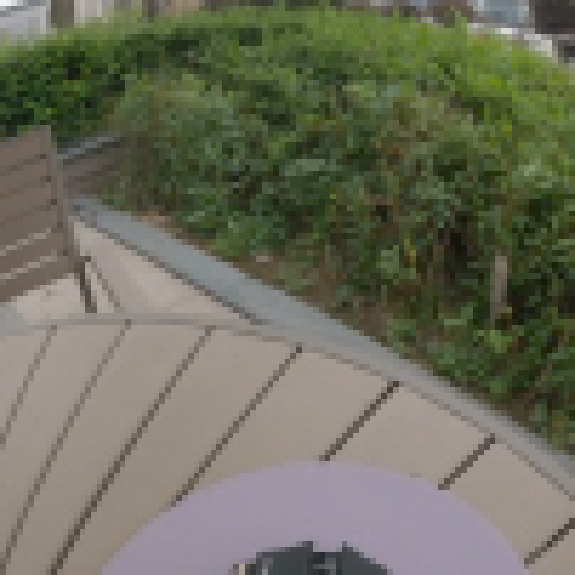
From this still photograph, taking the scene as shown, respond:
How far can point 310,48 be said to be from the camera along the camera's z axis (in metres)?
2.574

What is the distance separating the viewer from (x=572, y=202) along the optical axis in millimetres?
1206

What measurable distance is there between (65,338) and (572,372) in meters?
1.274

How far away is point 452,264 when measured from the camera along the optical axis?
1.569 m

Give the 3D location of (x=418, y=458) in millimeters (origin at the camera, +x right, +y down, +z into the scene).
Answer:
(74, 94, 262)

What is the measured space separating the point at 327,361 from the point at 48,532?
21.3 cm

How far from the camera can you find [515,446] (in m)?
0.265

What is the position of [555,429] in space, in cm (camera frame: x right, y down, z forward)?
(75.3, 36.5, 121.7)

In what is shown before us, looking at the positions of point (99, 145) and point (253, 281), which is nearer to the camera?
point (253, 281)

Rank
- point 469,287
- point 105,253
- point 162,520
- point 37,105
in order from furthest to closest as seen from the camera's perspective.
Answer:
point 37,105 > point 469,287 > point 105,253 > point 162,520

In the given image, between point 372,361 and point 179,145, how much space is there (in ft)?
7.158

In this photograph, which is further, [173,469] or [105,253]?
[105,253]

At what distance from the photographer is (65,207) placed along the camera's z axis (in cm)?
84.2

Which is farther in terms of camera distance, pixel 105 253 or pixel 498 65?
pixel 498 65

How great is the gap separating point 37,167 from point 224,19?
2969 millimetres

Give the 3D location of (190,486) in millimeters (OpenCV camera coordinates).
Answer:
(-54, 105, 252)

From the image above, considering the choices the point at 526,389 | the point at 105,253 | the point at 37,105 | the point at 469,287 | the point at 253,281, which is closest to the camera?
the point at 105,253

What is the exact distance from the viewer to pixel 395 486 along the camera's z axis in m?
0.242

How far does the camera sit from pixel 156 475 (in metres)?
0.259

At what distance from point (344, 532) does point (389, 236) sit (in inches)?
59.68

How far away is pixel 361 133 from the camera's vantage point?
1807 millimetres

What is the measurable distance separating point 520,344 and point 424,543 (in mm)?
1277

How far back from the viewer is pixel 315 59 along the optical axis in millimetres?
2519
